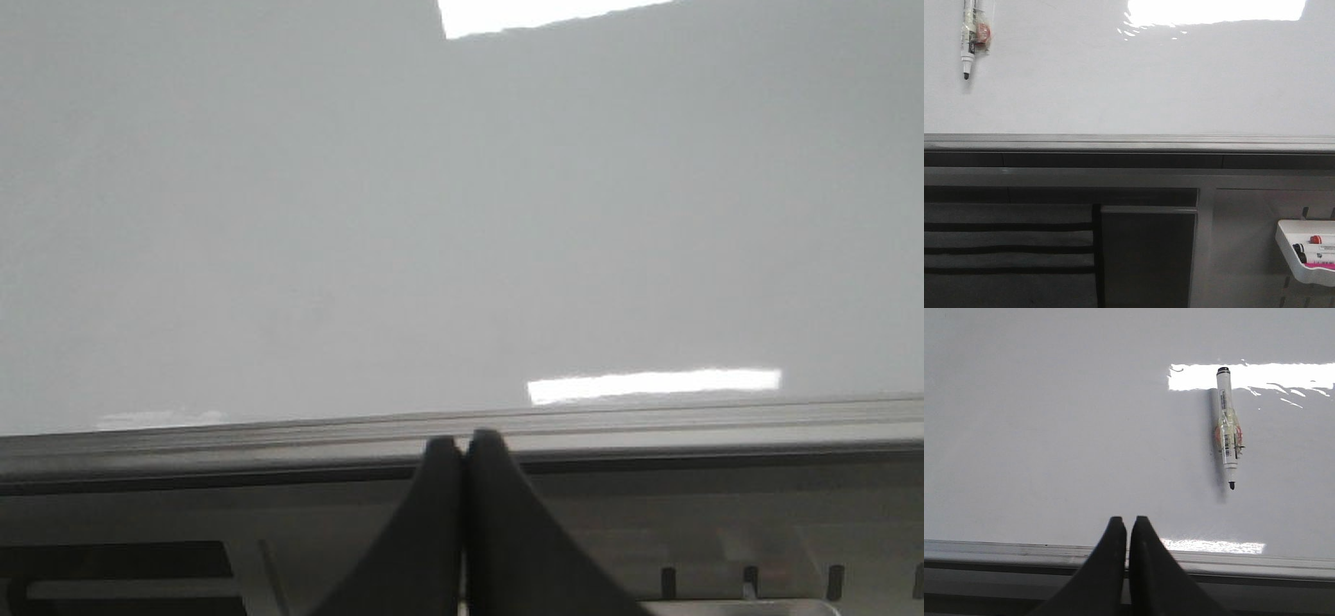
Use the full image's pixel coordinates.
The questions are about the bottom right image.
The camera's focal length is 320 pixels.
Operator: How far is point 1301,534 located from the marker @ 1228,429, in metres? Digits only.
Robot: 0.129
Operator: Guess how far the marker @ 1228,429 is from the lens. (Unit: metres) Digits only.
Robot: 0.335
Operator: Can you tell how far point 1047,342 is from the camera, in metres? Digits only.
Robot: 0.396
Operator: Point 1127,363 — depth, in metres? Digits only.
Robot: 0.388
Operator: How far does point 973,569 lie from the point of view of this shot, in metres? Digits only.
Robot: 0.311
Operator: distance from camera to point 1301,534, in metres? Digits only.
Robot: 0.324
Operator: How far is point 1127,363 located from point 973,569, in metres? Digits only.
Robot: 0.278
